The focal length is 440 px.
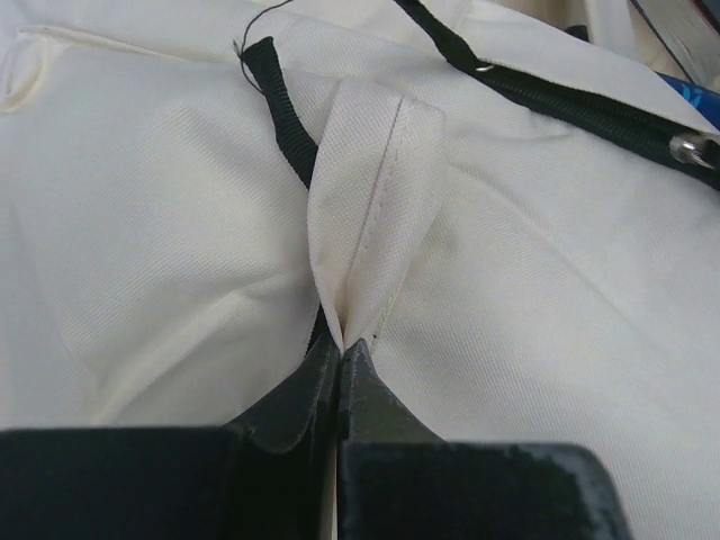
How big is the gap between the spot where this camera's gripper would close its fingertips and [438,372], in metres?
0.04

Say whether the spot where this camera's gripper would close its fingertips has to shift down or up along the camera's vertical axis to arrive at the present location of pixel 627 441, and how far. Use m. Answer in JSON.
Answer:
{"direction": "down", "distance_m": 0.034}

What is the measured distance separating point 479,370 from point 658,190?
0.10 metres

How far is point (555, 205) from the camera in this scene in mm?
159

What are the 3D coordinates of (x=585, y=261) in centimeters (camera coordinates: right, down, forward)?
(7.9, -0.4, 15.8)

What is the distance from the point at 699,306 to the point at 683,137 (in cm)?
6.3

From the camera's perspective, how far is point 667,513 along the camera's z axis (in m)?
0.15

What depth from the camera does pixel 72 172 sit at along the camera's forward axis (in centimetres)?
15.5

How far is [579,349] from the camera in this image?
152mm

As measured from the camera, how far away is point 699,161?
0.15 metres

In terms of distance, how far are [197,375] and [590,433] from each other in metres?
0.14

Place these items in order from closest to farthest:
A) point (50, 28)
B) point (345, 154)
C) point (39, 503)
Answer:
point (39, 503) → point (345, 154) → point (50, 28)

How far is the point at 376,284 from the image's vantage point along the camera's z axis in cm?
13.6

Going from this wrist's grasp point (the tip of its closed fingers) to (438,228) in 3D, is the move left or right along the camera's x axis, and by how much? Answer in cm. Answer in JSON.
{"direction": "right", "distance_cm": 3.4}

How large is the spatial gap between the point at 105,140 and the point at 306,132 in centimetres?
7.6

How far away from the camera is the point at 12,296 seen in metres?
0.16

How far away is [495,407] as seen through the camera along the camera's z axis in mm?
152

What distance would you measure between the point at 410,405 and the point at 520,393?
3.8 cm

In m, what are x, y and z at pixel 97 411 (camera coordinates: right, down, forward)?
(-0.093, 0.048, 0.150)

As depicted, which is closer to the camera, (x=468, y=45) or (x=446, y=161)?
(x=446, y=161)

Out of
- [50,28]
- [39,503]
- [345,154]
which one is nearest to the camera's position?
[39,503]

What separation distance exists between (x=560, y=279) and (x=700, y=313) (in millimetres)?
58

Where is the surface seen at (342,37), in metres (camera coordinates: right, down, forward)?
(-0.010, -0.091, 0.168)

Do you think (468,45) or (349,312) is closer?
(349,312)

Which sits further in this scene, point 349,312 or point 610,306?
point 610,306

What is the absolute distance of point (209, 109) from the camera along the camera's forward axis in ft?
0.49

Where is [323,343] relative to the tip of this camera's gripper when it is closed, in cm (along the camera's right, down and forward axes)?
(-0.5, -0.4, -1.7)
